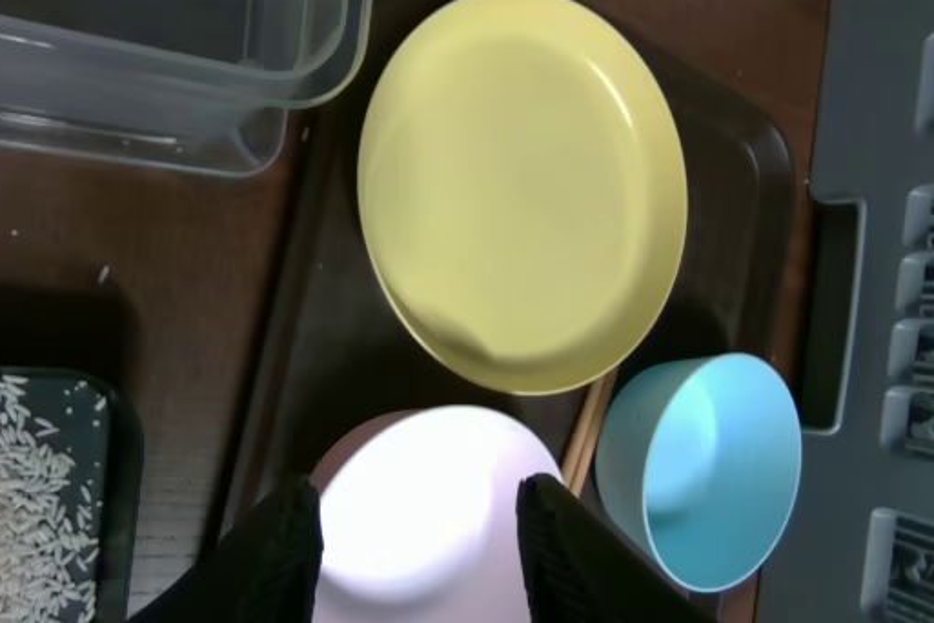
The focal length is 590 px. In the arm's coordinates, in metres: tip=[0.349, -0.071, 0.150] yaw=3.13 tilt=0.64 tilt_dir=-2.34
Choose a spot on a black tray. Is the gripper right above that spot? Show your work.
Black tray: at (346, 370)
Spot straight below the gripper: (231, 377)
Error right in the image: about 0.048 m
Error up in the image: about 0.001 m
Image right, in the arm's axes = (cos(yaw), sin(yaw)) = (cos(3.13), sin(3.13)) = (-1.000, 0.012)
Image up, in the arm's axes = (-sin(yaw), cos(yaw)) = (-0.012, -1.000)
Move = error right * image right + error up * image up = 0.048 * (-1.000, 0.012) + 0.001 * (-0.012, -1.000) = (-0.048, 0.000) m
New position = tip + move = (0.349, -0.071) + (-0.048, 0.000) = (0.301, -0.071) m
Length of the move = sqrt((-0.048)^2 + 0.000^2) = 0.048 m
Lined up (within 0.02 m)? 0.048 >= 0.02, so no
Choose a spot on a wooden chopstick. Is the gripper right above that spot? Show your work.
Wooden chopstick: at (588, 423)
Spot straight below the gripper: (231, 377)
Error right in the image: about 0.180 m
Error up in the image: about -0.034 m
Image right, in the arm's axes = (cos(yaw), sin(yaw)) = (cos(3.13), sin(3.13)) = (-1.000, 0.012)
Image up, in the arm's axes = (-sin(yaw), cos(yaw)) = (-0.012, -1.000)
Move = error right * image right + error up * image up = 0.180 * (-1.000, 0.012) + (-0.034) * (-0.012, -1.000) = (-0.180, 0.036) m
New position = tip + move = (0.349, -0.071) + (-0.180, 0.036) = (0.169, -0.035) m
Length of the move = sqrt((-0.180)^2 + 0.036^2) = 0.184 m
Lined up (within 0.02 m)? 0.184 >= 0.02, so no
